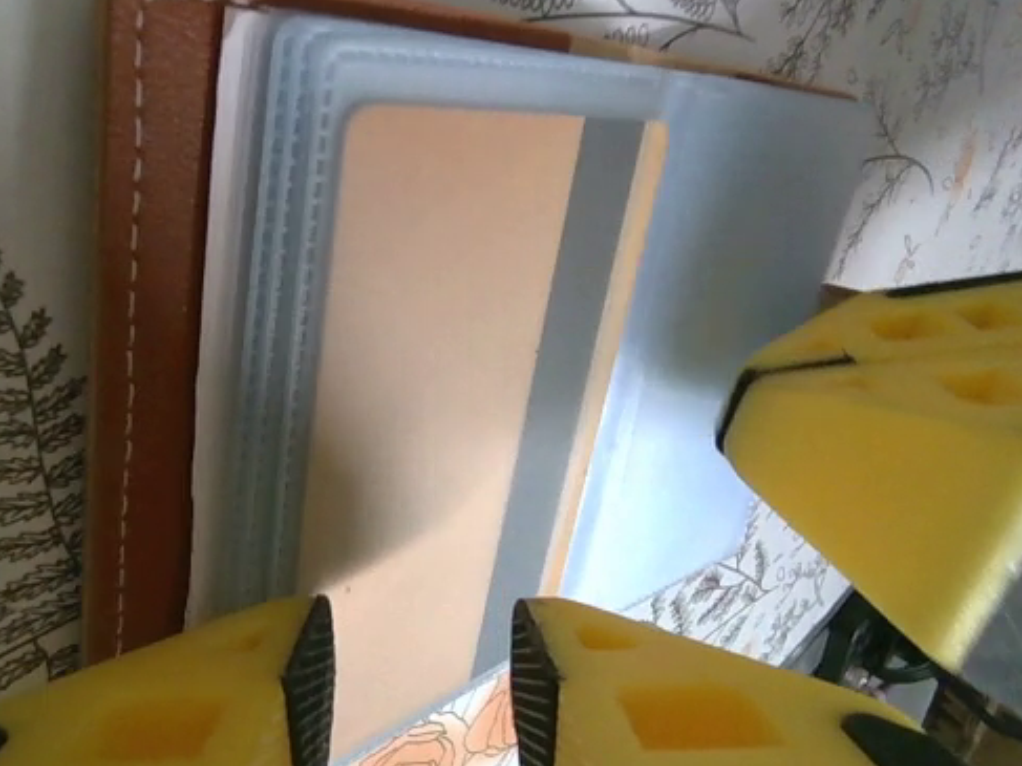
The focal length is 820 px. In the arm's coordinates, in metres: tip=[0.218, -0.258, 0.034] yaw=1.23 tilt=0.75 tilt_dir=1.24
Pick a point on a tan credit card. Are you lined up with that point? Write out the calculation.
Tan credit card: at (433, 376)
Spot straight below the gripper: (359, 583)
Offset right in the image: about 0.012 m
Offset up in the image: about 0.026 m
Image right, in the arm's axes = (cos(yaw), sin(yaw)) = (cos(1.23), sin(1.23)) = (0.334, 0.942)
Image up, in the arm's axes = (-sin(yaw), cos(yaw)) = (-0.942, 0.334)
Move = offset right * image right + offset up * image up = 0.012 * (0.334, 0.942) + 0.026 * (-0.942, 0.334) = (-0.020, 0.020) m
Goal = tip + move = (0.218, -0.258) + (-0.020, 0.020) = (0.198, -0.238) m
Distance to move = sqrt((-0.020)^2 + 0.020^2) = 0.028 m
Lined up (within 0.02 m)? 0.028 >= 0.02, so no
